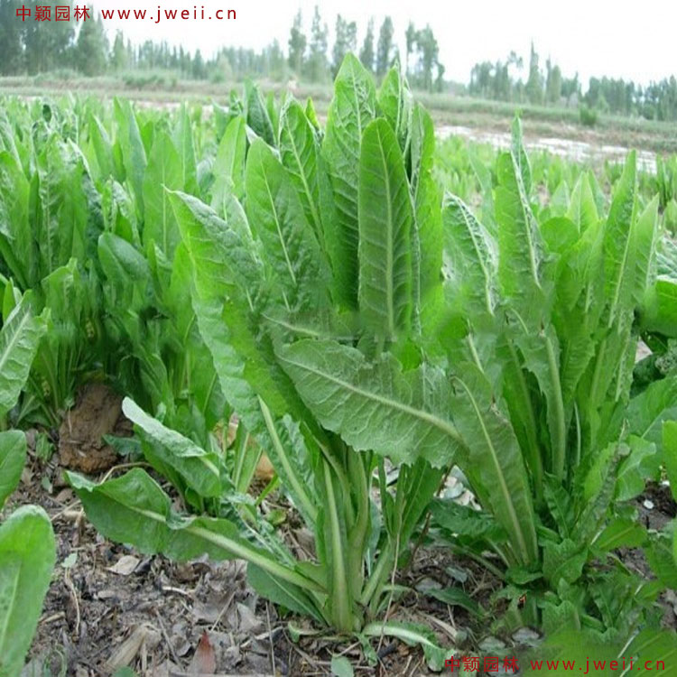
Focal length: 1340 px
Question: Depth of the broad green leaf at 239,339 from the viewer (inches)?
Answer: 41.8 inches

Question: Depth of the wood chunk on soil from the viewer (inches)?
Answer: 56.8 inches

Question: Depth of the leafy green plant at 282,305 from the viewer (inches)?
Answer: 42.6 inches

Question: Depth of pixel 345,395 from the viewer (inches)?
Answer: 41.5 inches

